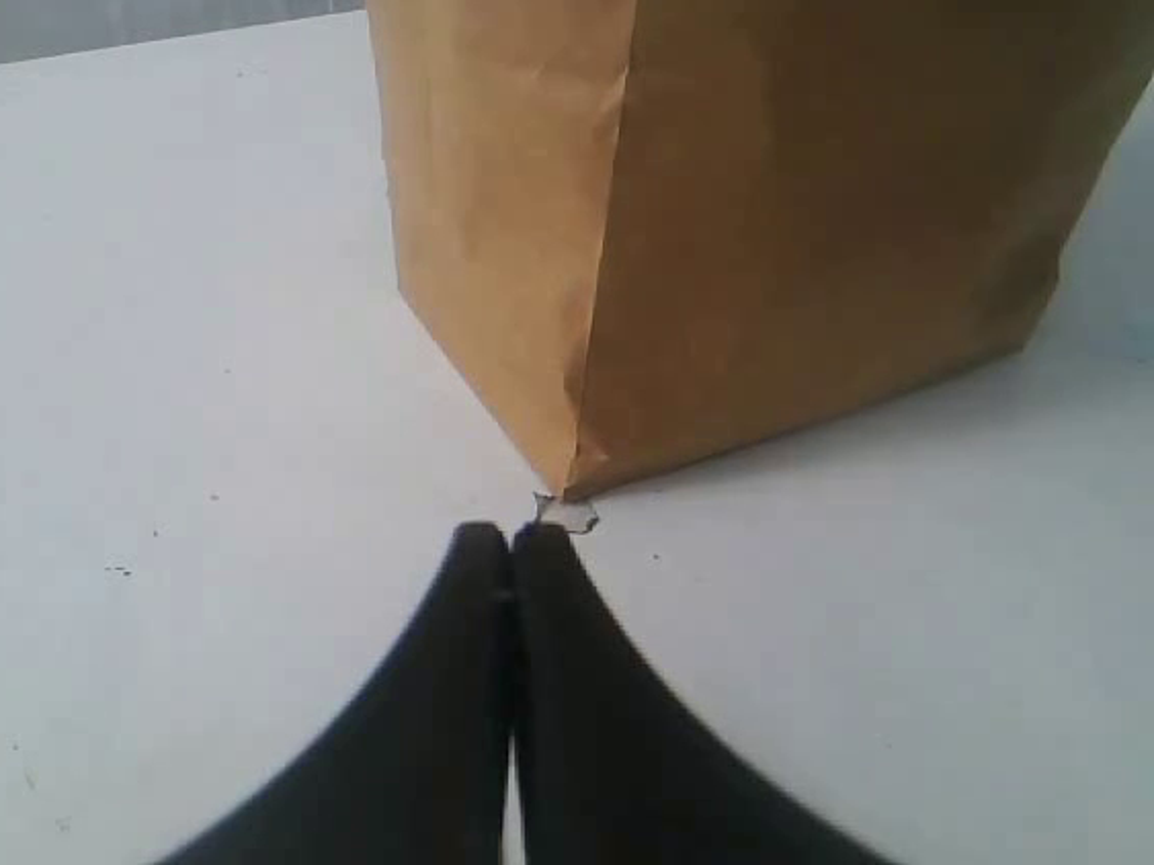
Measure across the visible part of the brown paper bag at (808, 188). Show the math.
Actual size ≈ 22.8 cm
Edge pixels: (392, 188), (1089, 188)
Size in the image = 1089 - 392 = 697 px
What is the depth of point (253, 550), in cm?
30.9
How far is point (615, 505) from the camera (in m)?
0.316
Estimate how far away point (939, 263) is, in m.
0.311
